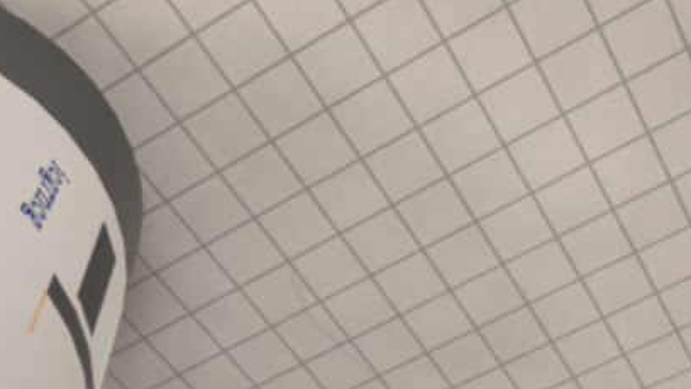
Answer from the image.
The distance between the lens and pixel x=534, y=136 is 4.8 inches.
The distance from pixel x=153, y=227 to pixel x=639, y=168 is 2.6 inches.
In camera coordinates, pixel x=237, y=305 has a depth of 5.2 inches.
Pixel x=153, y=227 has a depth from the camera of 5.0 inches.
